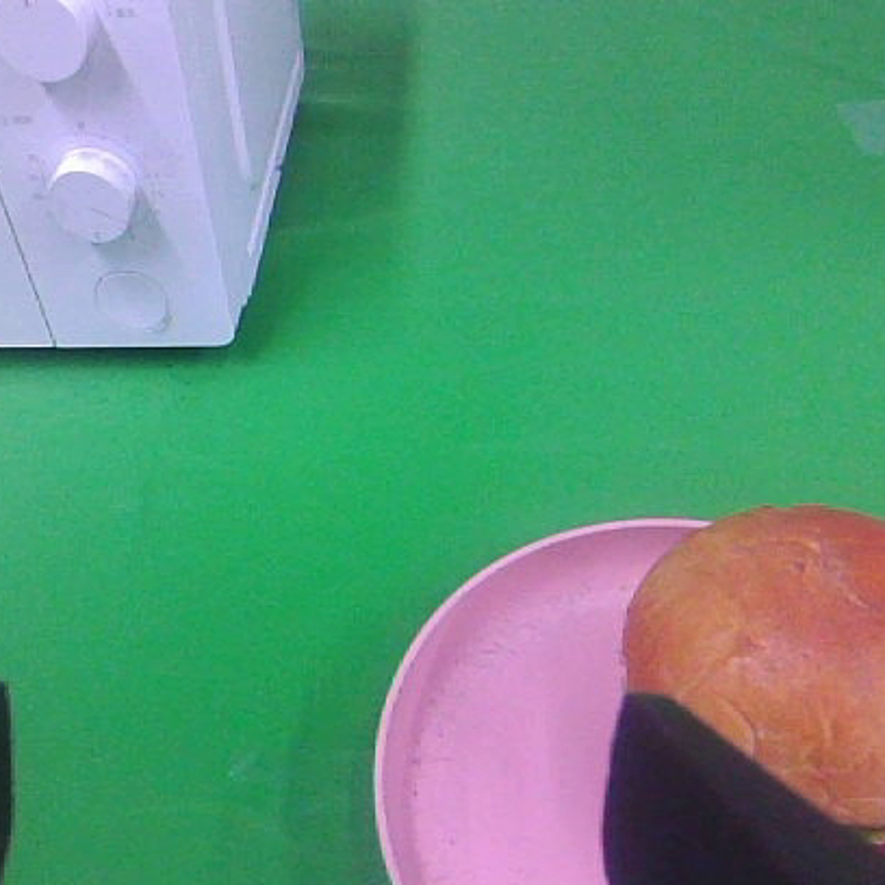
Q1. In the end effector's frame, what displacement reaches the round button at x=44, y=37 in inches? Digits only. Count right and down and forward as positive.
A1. (-3.8, -3.2, 13.5)

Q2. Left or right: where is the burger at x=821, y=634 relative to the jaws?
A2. right

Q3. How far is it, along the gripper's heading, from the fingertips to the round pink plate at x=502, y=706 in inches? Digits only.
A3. 9.1

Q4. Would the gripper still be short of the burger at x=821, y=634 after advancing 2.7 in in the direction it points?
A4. yes

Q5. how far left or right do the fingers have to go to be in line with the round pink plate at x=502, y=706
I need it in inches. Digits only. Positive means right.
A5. 2.8

